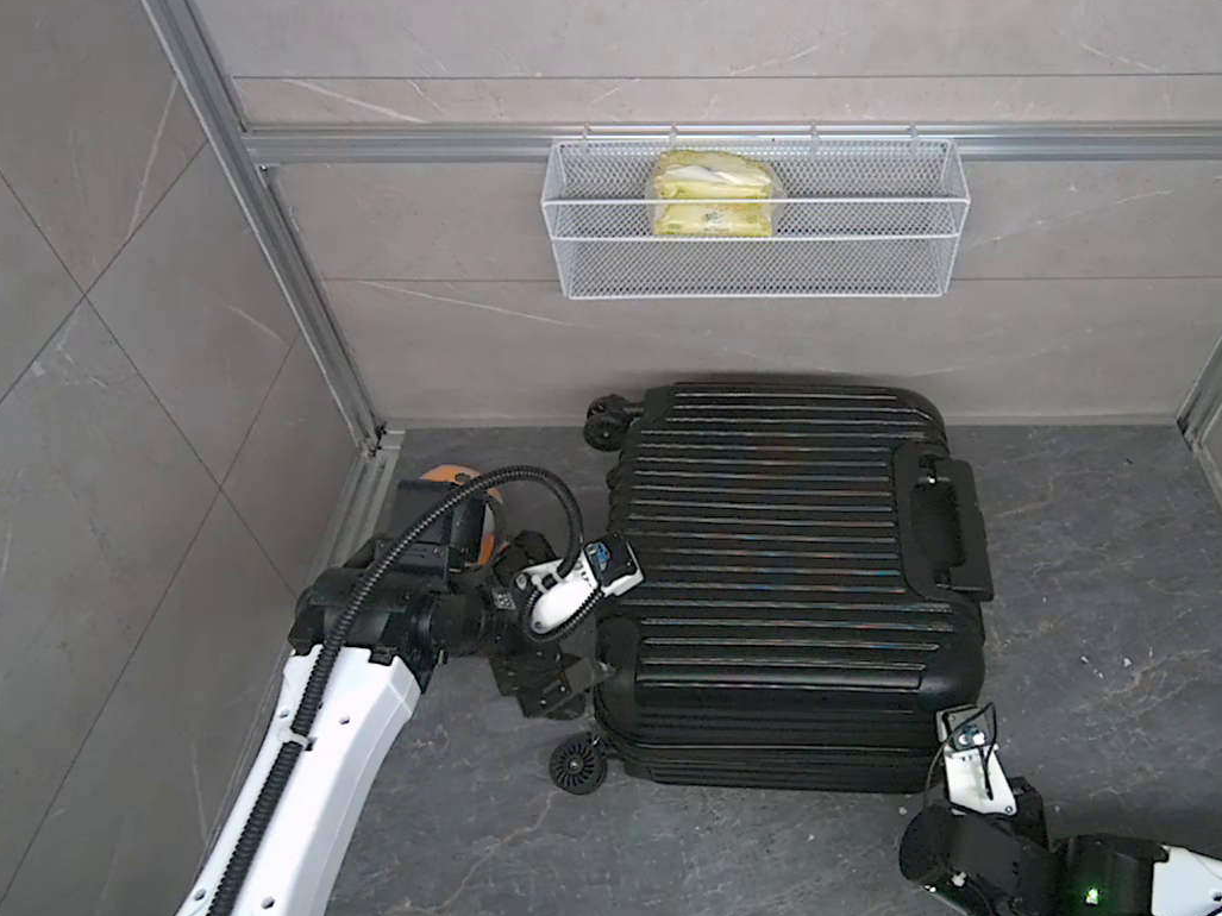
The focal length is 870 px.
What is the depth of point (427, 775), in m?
0.918
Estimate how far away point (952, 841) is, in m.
0.600
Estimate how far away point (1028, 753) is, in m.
0.929
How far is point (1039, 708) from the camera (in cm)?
96.1
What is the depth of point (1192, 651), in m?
1.005
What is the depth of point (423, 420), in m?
1.276
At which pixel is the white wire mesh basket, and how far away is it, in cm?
(671, 219), 88.1 cm
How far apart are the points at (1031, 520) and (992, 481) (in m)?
0.078
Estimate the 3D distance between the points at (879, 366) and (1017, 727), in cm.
51.3
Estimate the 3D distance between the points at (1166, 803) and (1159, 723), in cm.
9.2
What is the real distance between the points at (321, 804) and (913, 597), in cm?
52.4
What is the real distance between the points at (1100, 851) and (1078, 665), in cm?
43.7
